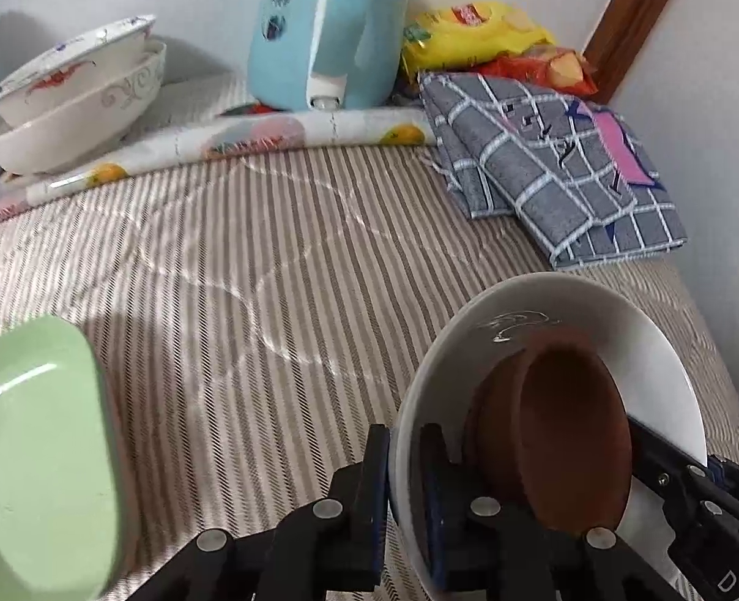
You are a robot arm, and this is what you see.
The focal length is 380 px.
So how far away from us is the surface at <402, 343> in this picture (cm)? Maybe 20.7 cm.
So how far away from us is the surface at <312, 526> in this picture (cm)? Maybe 6.8 cm.
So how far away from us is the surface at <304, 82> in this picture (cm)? Maybe 27.4 cm.
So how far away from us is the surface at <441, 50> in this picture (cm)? Maybe 31.8 cm.
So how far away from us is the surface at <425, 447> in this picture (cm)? Maybe 9.3 cm.
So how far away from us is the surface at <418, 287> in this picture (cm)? Maybe 23.2 cm.
